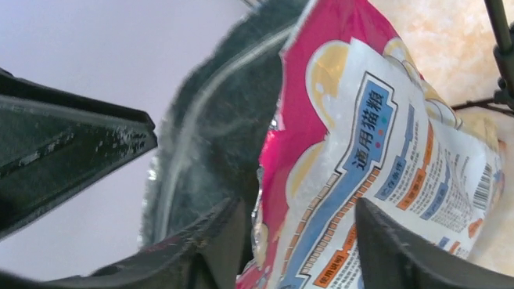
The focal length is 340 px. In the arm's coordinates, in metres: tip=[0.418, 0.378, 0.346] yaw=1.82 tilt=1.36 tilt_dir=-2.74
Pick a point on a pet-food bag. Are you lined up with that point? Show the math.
Pet-food bag: at (368, 139)
Going straight down, the gripper lands at: (460, 272)
Gap right in the image ≈ 0.013 m (measured parallel to the ground, though from here the point appears left of the landing spot)
Gap up in the image ≈ 0.052 m
Image right, in the arm's axes = (cos(yaw), sin(yaw)) = (cos(1.82), sin(1.82)) = (-0.247, 0.969)
Image up, in the arm's axes = (-sin(yaw), cos(yaw)) = (-0.969, -0.247)
Move = gap right × image right + gap up × image up = 0.013 × (-0.247, 0.969) + 0.052 × (-0.969, -0.247) = (-0.054, 0.000) m
Goal = tip + move = (0.418, 0.378) + (-0.054, 0.000) = (0.364, 0.378) m
Length of the move = √((-0.054)² + 0.000²) = 0.054 m
Lined up (within 0.02 m)? 0.054 ≥ 0.02, so no
